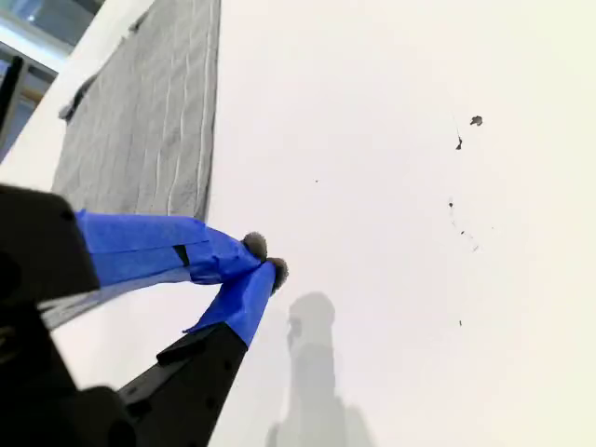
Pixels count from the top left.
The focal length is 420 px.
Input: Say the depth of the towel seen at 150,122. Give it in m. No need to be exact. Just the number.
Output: 0.33
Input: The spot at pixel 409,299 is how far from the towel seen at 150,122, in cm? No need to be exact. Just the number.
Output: 27
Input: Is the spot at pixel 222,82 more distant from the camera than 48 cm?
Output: Nope
